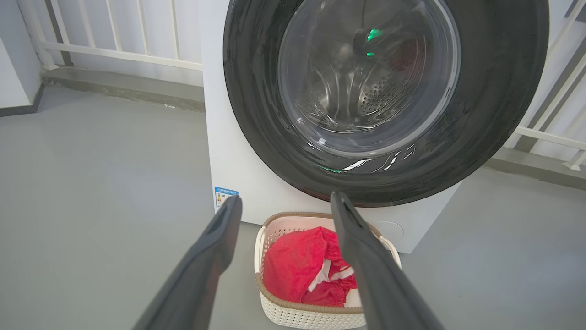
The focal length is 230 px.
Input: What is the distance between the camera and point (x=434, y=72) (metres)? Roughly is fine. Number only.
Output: 0.37
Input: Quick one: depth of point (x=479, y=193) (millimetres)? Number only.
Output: 945
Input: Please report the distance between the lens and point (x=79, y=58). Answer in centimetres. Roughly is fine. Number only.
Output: 127
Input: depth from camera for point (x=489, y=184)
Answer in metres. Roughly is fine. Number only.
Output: 1.03
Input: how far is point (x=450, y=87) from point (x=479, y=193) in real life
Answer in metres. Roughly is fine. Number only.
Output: 0.84
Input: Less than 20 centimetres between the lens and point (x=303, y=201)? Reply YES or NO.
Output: NO
